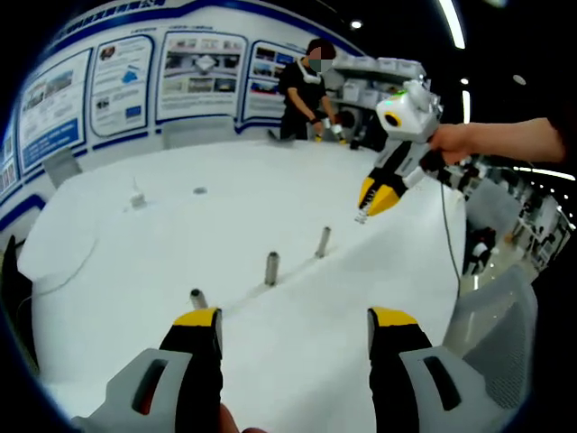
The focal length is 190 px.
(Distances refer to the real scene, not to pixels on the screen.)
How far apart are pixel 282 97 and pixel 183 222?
244.1 centimetres

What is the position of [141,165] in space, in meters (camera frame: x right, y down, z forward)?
(-0.604, -0.223, 0.577)

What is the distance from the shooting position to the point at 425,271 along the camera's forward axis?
1.047ft

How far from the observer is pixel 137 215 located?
32.9 centimetres

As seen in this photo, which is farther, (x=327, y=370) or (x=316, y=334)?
(x=316, y=334)

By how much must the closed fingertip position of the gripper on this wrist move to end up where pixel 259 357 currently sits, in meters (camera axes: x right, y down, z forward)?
(-0.039, 0.091, 0.053)

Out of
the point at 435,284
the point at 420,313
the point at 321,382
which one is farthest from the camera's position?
the point at 435,284

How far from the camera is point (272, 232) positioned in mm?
362

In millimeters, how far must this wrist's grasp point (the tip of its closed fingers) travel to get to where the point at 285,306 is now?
130

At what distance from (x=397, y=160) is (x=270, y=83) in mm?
2377

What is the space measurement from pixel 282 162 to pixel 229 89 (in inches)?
66.13

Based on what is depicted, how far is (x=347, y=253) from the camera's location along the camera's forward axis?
342 millimetres

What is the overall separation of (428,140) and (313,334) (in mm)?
296

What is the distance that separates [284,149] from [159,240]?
2.675 ft

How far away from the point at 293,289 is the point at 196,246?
17.6cm

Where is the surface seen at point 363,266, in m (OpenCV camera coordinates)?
(0.128, 0.081, 0.316)

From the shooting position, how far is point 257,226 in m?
0.369

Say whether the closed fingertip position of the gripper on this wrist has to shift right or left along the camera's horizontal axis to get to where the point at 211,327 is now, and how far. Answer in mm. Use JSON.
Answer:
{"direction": "left", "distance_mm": 43}

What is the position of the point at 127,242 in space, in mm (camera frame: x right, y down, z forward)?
(-307, 40, 260)

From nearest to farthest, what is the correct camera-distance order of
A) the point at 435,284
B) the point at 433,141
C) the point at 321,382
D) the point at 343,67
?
the point at 321,382, the point at 433,141, the point at 435,284, the point at 343,67

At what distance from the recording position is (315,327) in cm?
21.1

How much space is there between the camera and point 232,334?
187 mm

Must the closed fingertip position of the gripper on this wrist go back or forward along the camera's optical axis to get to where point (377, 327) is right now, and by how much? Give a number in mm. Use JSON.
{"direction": "back", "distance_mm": 38}

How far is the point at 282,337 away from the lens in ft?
0.637

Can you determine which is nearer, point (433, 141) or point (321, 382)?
point (321, 382)

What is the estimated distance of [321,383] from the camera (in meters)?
0.148

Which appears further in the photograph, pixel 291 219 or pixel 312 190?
pixel 312 190
